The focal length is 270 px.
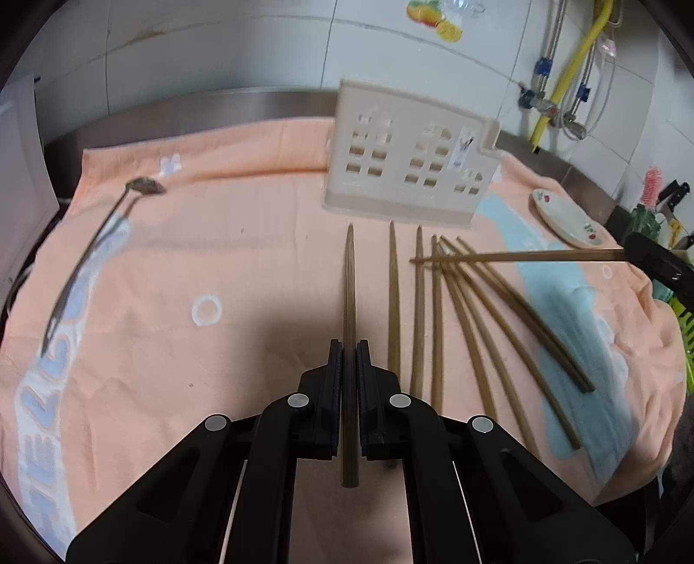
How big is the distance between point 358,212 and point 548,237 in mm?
343

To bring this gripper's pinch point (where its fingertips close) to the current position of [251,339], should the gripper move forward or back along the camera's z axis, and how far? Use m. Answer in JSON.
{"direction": "forward", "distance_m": 0.038}

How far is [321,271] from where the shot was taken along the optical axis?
22.2cm

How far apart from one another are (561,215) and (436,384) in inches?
20.39

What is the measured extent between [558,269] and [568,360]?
171mm

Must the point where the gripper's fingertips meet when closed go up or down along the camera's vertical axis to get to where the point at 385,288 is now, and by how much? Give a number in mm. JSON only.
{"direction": "up", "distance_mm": 28}

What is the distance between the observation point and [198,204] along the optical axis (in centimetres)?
25.5

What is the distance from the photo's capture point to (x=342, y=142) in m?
0.233

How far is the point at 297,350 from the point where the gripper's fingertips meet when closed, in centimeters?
5.3

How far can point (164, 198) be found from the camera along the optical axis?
24.7cm

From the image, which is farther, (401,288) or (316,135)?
(316,135)

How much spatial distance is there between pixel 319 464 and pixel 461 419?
0.317ft

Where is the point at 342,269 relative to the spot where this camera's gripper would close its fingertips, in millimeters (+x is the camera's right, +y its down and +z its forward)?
(-6, -44, 97)

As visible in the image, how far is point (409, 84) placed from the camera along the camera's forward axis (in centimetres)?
32.0

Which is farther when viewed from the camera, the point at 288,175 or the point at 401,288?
the point at 288,175

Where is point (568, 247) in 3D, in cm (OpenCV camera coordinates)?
(39.6, -5.9, 36.2)

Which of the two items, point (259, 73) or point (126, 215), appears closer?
point (126, 215)

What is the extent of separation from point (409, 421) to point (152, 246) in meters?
0.246

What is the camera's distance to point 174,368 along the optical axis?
0.461 feet

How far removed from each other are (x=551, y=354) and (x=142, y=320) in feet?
1.183

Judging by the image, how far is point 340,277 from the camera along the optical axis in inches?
8.70

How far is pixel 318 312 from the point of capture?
0.194 m

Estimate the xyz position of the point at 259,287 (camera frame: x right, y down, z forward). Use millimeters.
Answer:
(-70, 5, 199)

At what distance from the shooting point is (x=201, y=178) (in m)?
0.284

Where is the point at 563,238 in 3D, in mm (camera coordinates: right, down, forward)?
(387, -76, 367)

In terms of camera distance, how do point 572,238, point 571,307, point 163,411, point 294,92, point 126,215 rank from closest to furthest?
point 163,411
point 126,215
point 571,307
point 294,92
point 572,238

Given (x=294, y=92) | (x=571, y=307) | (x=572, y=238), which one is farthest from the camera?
(x=572, y=238)
